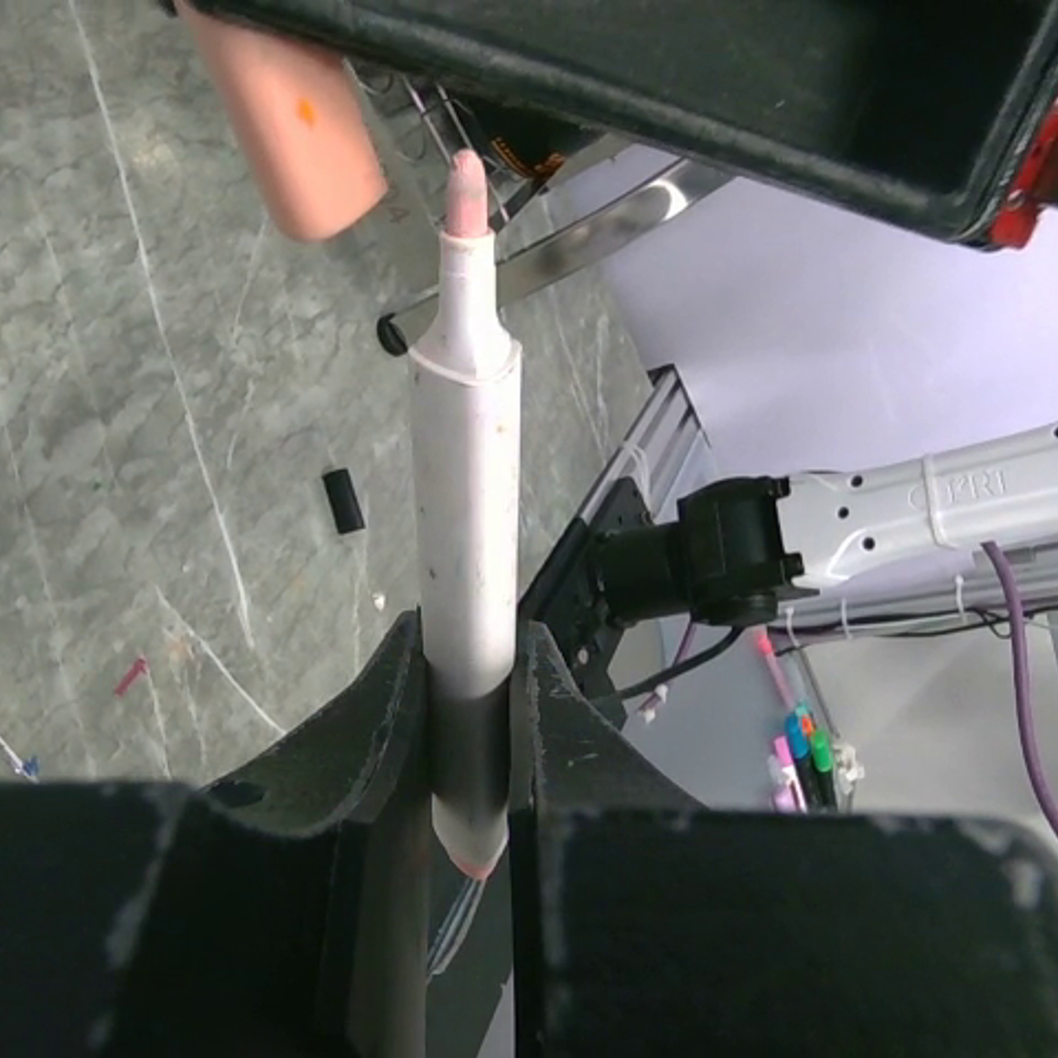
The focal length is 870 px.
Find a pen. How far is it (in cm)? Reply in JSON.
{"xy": [472, 505], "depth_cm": 9.8}
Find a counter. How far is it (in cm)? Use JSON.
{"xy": [36, 439], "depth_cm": 30.0}
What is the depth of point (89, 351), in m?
0.324
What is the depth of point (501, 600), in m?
0.108
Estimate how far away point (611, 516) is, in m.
0.636
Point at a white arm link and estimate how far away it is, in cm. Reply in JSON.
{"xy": [984, 474], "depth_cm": 44.1}
